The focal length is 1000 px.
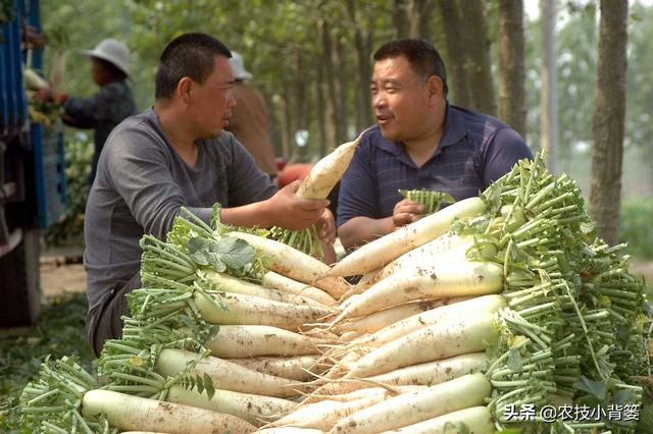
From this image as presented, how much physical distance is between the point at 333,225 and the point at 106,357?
157 cm

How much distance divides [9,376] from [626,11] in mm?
4893

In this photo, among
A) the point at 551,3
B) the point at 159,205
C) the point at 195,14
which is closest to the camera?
the point at 159,205

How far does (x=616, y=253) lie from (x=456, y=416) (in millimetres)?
1290

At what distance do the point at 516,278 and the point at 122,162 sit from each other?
7.07 ft

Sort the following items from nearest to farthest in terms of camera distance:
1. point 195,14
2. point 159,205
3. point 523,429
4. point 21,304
point 523,429 → point 159,205 → point 21,304 → point 195,14

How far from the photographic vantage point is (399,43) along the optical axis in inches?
228

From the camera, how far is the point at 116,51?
10656 millimetres

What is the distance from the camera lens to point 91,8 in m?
46.2

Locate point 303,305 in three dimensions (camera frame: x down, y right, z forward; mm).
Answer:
(358, -93, 4043)

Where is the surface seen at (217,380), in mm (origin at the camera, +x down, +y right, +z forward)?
(602, -400, 3660)

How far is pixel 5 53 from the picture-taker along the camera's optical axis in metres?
7.69

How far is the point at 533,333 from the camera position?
132 inches

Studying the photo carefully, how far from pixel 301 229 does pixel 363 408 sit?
119 centimetres

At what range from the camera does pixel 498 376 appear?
11.1 feet

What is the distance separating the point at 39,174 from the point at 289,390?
5.93 meters

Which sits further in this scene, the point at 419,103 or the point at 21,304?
the point at 21,304

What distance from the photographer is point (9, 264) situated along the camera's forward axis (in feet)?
30.0

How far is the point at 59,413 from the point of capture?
11.6 ft

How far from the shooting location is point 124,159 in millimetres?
4852

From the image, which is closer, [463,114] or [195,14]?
[463,114]

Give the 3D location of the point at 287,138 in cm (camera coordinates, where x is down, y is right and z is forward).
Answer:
(-233, -116, 2939)

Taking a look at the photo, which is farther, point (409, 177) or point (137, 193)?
point (409, 177)
